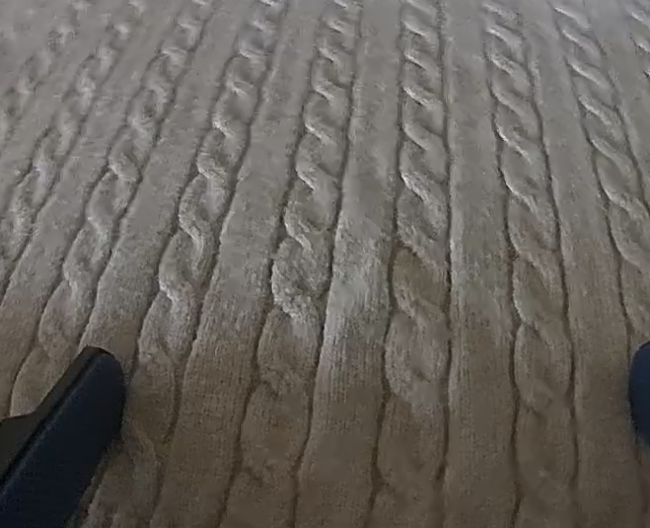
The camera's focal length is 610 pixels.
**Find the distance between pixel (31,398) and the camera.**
Approximately 0.116 m.

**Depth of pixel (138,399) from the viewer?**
Approximately 0.117 m.

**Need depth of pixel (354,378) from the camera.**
Approximately 0.117 m.

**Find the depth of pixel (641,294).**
Approximately 0.123 m.

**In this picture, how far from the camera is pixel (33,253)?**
Approximately 0.140 m.

